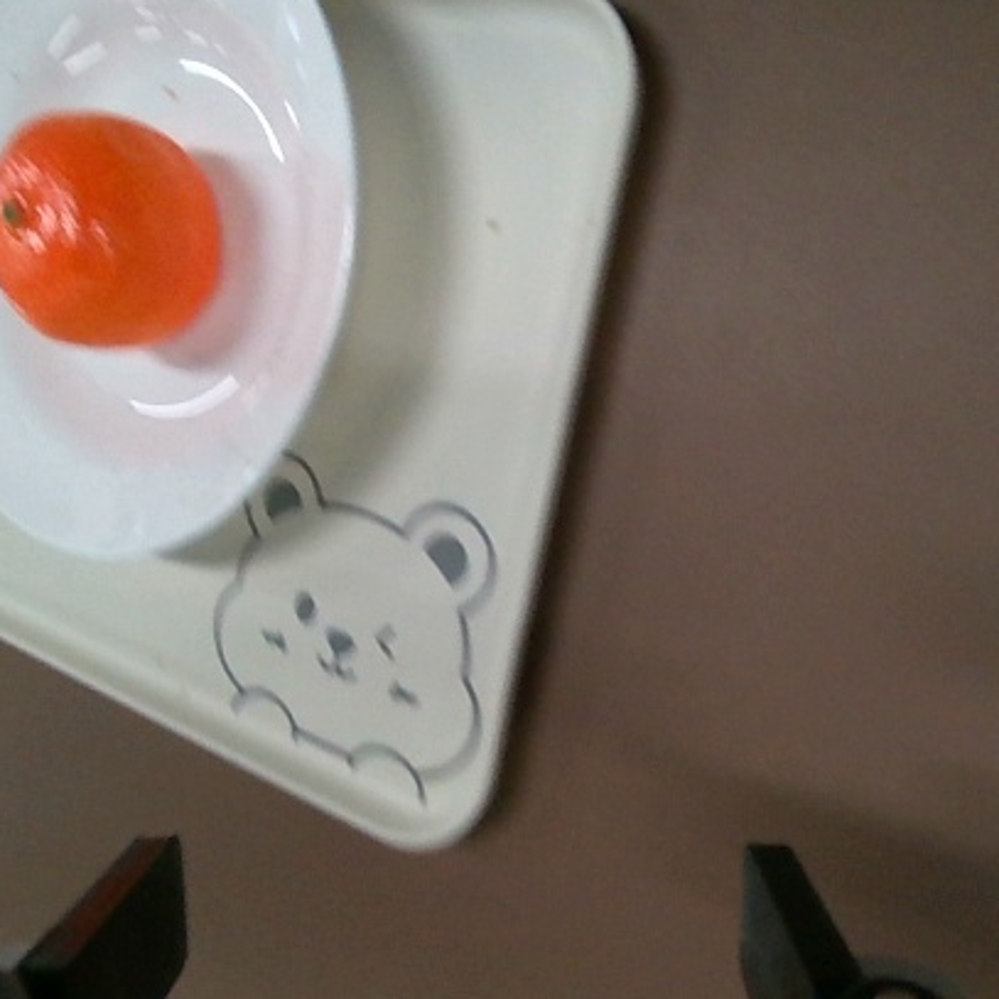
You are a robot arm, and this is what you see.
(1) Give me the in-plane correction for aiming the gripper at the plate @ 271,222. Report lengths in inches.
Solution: left 3; up 6
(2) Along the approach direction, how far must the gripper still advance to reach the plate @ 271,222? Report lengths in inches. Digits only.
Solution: 7
